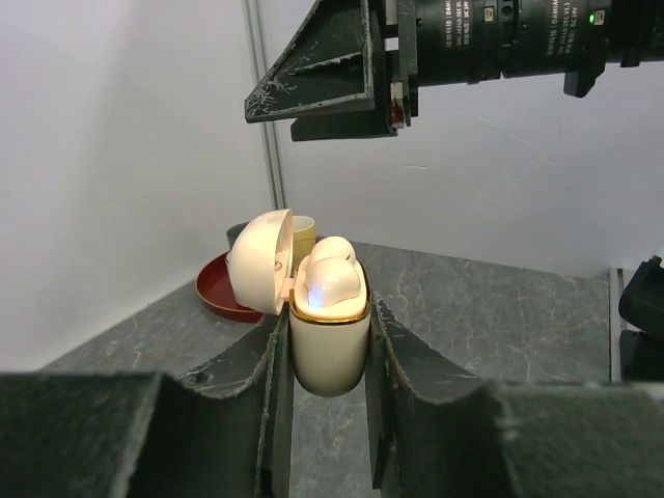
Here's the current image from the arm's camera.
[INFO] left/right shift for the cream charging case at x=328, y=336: Left: 0.001 meters
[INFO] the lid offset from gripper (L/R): Left: 0.020 meters
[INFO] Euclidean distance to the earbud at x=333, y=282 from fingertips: 0.039 meters
